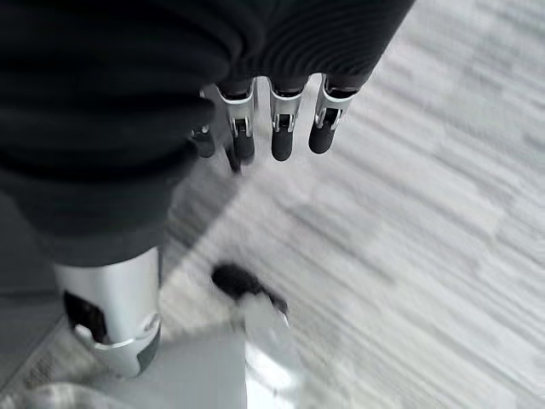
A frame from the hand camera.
the spot at pixel <277, 230> z distance from camera (mm) = 620
camera range to the spot at pixel <518, 205> (mm) = 620
distant one of the spot at pixel <409, 192>, the spot at pixel <318, 375> = spot at pixel <409, 192>
estimated depth of the spot at pixel <519, 391> (mm) = 526
the spot at pixel <171, 258> distance from viewpoint (mm) = 612
the spot at pixel <480, 168> camera distance (mm) = 645
line length the spot at pixel <171, 258> to the spot at pixel <518, 205> (mm) = 802
